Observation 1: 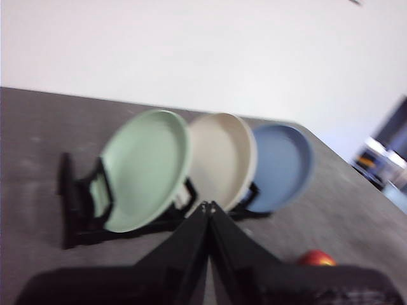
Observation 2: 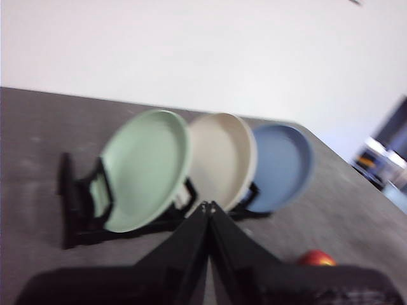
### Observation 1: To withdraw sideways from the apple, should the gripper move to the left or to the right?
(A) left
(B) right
(A)

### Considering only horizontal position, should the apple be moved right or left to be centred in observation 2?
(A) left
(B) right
(A)

